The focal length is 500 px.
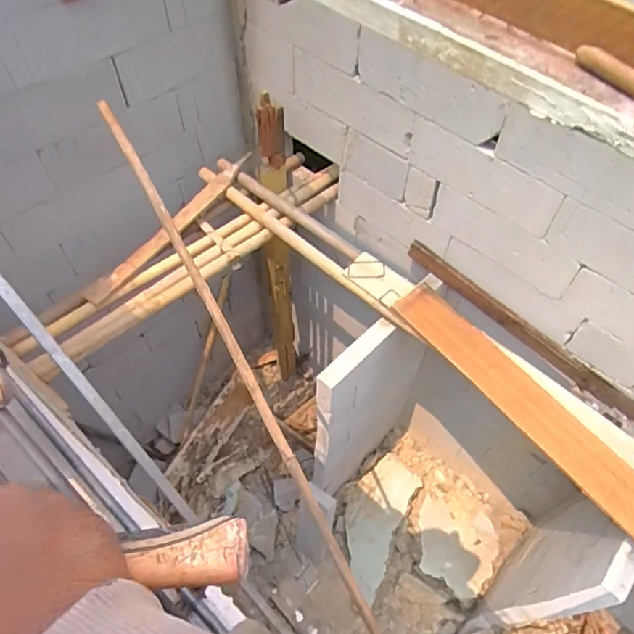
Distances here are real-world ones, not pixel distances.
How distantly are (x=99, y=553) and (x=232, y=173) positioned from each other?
2354 millimetres

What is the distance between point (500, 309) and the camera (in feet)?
6.671

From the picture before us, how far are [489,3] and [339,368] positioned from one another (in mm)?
1217

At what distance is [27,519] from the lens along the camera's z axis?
0.187 metres

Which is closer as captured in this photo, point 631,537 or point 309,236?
point 631,537

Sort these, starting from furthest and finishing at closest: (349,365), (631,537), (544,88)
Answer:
(349,365)
(631,537)
(544,88)

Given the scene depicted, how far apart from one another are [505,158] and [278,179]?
44.54 inches

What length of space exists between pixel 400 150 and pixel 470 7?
1.086 meters

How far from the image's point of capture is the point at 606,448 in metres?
1.539

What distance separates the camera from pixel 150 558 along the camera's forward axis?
206 millimetres

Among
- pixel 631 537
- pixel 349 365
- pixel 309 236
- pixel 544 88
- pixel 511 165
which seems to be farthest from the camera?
pixel 309 236

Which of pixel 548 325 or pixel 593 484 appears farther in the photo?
pixel 548 325

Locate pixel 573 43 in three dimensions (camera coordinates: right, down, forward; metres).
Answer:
(0.456, -0.483, 0.893)

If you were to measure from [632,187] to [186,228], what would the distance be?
170.8 centimetres

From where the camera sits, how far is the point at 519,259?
1922mm

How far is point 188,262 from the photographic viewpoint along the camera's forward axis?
1244 mm

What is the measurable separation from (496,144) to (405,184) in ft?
1.504

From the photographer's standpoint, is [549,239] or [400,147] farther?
[400,147]

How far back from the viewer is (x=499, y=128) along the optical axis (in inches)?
66.87

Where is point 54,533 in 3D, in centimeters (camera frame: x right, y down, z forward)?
(-9.4, 7.8, 18.5)

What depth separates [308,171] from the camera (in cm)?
263.6

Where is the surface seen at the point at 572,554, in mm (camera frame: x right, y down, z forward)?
(1016, 946, 1880)

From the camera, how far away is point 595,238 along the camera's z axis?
165.5 cm
